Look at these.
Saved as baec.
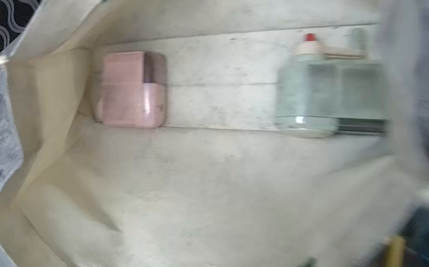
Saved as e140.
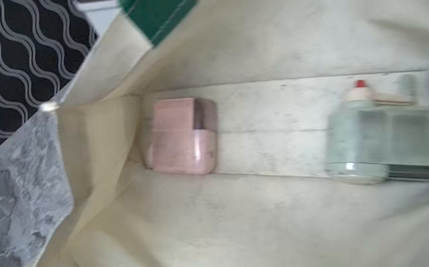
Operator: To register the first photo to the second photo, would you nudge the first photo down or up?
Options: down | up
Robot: down
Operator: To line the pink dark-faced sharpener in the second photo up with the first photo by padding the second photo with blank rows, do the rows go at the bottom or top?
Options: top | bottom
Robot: bottom
